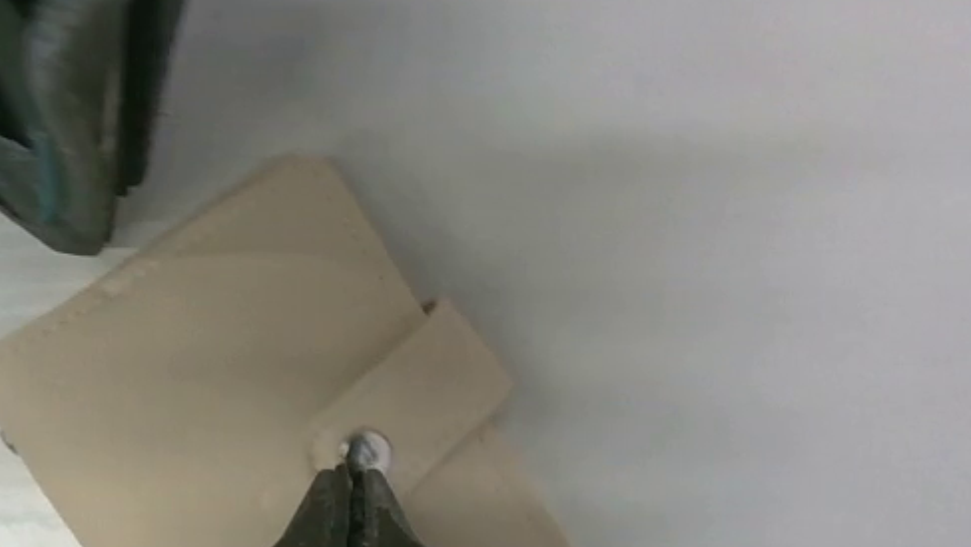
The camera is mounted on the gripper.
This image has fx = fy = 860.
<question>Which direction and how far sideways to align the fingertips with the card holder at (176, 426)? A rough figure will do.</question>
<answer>left 3 cm</answer>
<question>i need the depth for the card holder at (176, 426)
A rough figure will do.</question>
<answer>16 cm</answer>
